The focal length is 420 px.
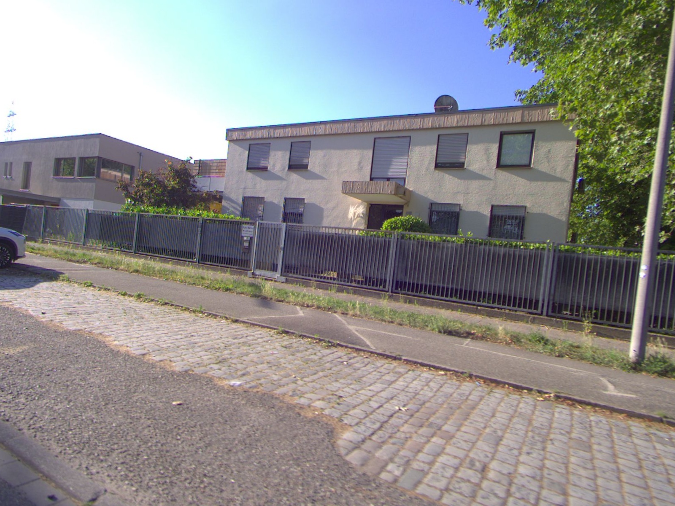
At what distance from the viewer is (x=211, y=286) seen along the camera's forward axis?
11.2 metres

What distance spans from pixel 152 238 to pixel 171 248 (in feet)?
4.71

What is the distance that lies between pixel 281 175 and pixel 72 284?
1300 cm

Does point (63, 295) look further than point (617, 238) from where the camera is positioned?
No

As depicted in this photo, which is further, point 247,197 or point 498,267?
point 247,197

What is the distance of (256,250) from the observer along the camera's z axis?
15.4 m

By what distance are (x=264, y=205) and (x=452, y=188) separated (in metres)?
9.50

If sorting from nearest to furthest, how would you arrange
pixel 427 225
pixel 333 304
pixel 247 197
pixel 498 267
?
1. pixel 333 304
2. pixel 498 267
3. pixel 427 225
4. pixel 247 197

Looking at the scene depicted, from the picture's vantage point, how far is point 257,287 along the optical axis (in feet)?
38.5

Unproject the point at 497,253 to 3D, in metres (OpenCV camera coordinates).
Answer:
(4.35, 0.03, 11.68)

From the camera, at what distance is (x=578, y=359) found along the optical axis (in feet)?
23.5

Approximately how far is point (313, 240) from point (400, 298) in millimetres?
3713

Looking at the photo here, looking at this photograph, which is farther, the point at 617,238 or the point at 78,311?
the point at 617,238

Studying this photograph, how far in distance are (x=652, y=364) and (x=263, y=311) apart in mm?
6719

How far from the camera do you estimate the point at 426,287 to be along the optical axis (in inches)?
524

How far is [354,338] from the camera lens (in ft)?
21.8

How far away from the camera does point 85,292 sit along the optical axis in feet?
28.4

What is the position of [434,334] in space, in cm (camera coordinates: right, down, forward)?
(182, 148, 791)

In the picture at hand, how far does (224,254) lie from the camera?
1620 cm

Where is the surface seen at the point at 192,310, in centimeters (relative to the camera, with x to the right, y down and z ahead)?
(-281, 107, 790)

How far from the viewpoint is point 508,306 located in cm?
1242

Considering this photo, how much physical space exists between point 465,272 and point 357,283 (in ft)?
11.6

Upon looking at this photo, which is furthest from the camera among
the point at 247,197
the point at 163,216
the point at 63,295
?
the point at 247,197
